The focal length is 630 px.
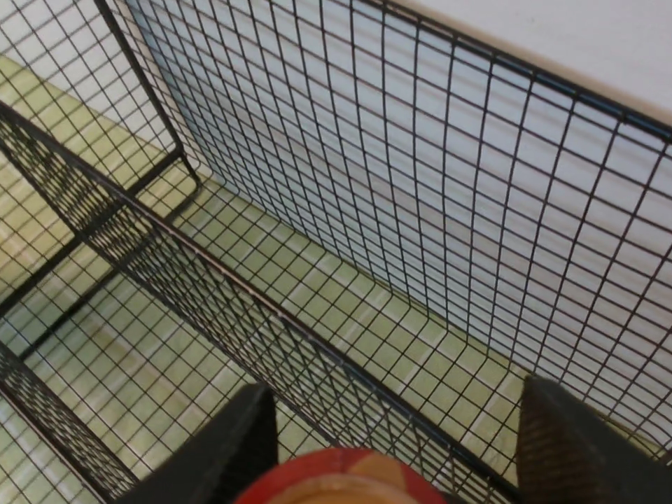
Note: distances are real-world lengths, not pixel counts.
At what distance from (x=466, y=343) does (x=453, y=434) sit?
0.06m

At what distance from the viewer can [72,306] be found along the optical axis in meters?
0.47

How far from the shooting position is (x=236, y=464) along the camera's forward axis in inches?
3.61

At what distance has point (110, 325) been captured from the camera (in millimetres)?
456

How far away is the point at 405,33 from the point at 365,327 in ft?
0.75

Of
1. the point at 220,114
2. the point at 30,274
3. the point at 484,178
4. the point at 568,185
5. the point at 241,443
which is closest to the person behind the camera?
the point at 241,443

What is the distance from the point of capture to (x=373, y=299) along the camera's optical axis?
42.8 centimetres

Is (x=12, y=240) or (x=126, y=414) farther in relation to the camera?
(x=12, y=240)

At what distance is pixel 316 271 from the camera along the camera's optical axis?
1.470ft

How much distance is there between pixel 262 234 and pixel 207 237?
4.1 centimetres

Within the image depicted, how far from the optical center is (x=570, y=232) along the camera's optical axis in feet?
0.83

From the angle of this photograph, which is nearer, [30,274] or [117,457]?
[117,457]

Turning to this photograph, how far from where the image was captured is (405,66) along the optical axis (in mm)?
246

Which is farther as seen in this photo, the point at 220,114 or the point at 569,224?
the point at 220,114

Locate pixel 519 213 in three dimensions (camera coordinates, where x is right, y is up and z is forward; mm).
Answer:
(76, 16, 260)

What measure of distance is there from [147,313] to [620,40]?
1.207ft

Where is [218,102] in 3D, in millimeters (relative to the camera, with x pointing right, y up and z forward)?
(-69, 88, 384)

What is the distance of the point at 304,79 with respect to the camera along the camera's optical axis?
1.004 ft

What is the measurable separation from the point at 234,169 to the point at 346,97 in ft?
0.61

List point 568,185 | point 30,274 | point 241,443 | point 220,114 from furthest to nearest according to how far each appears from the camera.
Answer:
point 30,274, point 220,114, point 568,185, point 241,443

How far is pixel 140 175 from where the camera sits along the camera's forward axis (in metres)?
0.53

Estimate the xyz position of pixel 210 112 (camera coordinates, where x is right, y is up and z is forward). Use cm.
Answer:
(-7.8, 8.7, 40.4)

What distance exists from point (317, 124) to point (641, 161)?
163 millimetres
